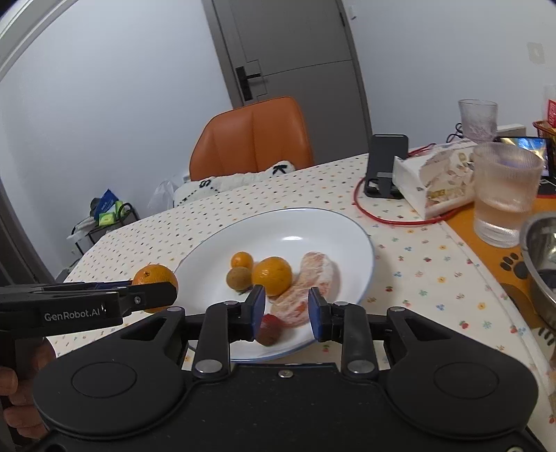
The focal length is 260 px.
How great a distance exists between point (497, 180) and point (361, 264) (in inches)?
6.78

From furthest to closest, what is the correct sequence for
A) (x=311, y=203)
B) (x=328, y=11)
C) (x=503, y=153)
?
(x=328, y=11) > (x=311, y=203) > (x=503, y=153)

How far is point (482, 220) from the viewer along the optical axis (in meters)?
0.23

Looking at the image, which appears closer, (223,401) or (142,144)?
(223,401)

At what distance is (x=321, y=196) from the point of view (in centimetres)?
41.9

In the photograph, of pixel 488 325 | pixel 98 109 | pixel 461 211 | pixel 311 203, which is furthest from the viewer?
pixel 98 109

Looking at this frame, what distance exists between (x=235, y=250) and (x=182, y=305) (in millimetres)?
100

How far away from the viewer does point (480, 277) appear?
188mm

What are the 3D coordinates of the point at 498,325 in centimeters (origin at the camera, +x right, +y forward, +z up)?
(17.0, 14.4, -7.7)

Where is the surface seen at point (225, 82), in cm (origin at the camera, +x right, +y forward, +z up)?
(-39.2, 145.5, 95.0)

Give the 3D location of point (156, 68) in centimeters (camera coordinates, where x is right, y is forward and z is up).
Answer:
(-87.5, 133.9, 108.7)

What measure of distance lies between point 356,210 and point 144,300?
0.29 meters

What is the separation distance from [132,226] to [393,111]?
1.38 m

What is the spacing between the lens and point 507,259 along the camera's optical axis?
0.20 m

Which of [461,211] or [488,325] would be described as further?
[461,211]

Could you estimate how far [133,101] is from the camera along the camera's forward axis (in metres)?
1.42

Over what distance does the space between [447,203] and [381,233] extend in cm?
9.7

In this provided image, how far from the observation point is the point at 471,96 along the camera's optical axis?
625mm

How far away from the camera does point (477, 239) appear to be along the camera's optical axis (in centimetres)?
23.7

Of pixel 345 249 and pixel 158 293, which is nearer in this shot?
pixel 158 293

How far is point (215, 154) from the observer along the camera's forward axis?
34.57 inches

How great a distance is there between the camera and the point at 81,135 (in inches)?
57.21

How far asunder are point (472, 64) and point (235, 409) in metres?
0.98
